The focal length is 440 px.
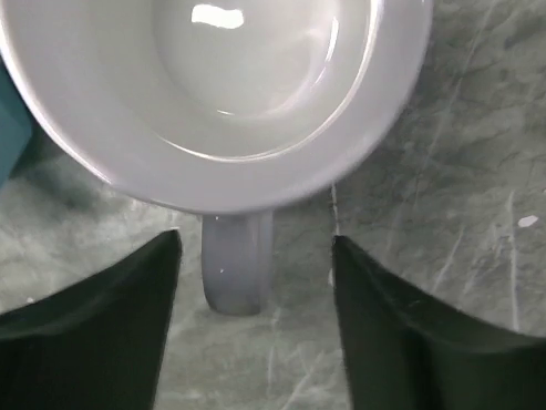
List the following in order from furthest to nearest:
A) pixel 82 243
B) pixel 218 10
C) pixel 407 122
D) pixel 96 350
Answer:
pixel 82 243 > pixel 407 122 > pixel 218 10 > pixel 96 350

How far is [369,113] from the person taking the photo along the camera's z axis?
0.09 metres

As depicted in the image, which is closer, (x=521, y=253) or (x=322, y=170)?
(x=322, y=170)

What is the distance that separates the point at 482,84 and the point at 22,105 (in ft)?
0.60

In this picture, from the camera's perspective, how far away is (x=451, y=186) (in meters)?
0.19

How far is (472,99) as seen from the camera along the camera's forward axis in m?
0.17

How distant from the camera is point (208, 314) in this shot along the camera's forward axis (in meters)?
0.21

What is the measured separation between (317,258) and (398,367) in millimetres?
128

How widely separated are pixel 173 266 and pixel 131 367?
0.142 ft

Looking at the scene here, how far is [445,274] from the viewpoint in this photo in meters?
0.20

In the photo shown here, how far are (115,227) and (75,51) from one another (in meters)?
0.11

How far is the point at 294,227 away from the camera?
19.4 centimetres

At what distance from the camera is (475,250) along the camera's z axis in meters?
0.20

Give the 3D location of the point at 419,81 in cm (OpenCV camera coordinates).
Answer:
(5.8, -4.9, 17.1)

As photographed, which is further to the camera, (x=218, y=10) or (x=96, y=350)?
(x=218, y=10)

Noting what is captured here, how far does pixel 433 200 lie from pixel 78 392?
0.516ft

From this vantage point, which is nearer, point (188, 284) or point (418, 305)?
point (418, 305)

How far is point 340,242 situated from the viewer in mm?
133

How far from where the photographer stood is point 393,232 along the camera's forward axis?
0.19 m

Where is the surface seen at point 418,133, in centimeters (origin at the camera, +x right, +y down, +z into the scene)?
(6.0, -3.0, 17.8)

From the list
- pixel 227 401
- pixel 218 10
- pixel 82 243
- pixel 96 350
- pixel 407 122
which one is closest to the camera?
pixel 96 350

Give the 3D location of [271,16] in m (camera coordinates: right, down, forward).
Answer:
(0.000, -0.054, 0.123)

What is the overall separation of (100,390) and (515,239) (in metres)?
0.18
